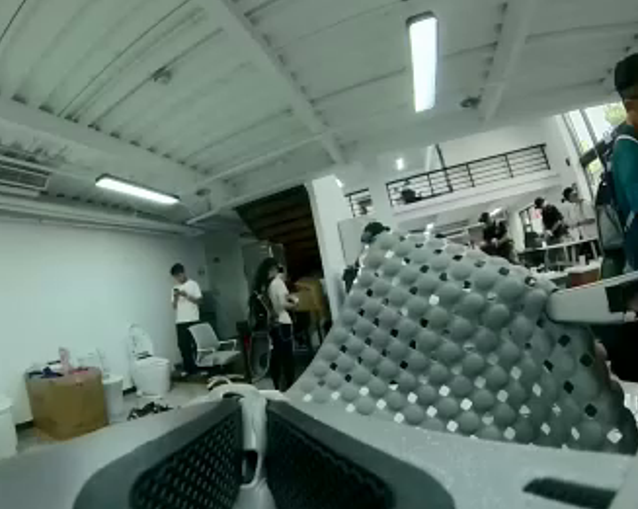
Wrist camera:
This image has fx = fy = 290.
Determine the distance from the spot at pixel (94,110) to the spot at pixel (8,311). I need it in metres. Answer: 2.50 m.
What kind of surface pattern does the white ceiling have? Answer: Parallel ridges, like corrugated panels
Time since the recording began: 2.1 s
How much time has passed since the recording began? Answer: 2.1 seconds
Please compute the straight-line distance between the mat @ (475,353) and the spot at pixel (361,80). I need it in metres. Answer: 2.90 m.
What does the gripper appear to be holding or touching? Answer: It appears to be holding a grey, bumpy mat with small holes in it.
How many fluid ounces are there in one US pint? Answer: 16 fluid ounces
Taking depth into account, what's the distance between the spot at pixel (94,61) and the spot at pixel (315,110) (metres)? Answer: 2.06 m.
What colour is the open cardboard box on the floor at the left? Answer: The cardboard box is brown.
